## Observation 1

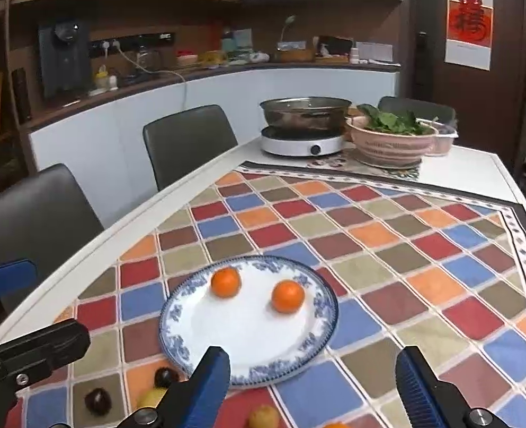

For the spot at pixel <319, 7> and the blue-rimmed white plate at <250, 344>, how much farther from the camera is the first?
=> Approx. 157.8 centimetres.
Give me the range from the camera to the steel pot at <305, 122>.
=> Approx. 83.8 centimetres.
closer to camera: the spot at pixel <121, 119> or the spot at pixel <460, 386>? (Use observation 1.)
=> The spot at pixel <460, 386>.
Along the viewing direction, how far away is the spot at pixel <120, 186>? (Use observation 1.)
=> Approx. 123.6 centimetres.
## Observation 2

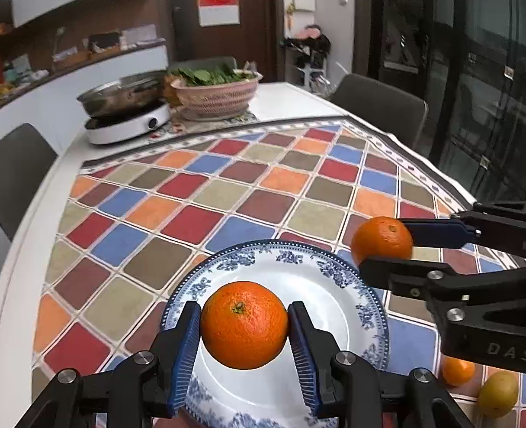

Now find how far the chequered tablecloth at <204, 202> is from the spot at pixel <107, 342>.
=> Approx. 24.1 centimetres.
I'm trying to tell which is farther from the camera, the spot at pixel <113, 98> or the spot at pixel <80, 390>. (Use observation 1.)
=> The spot at pixel <113, 98>.
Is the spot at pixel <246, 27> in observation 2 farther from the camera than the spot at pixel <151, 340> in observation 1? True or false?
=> True.
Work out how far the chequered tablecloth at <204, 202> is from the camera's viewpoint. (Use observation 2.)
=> Approx. 39.2 centimetres.
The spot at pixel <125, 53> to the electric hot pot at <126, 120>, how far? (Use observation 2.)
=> Approx. 126.7 centimetres.
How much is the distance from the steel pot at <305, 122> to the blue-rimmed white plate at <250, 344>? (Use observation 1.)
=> Approx. 64.2 centimetres.
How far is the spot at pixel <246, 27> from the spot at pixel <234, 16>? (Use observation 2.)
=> Approx. 15.7 centimetres.
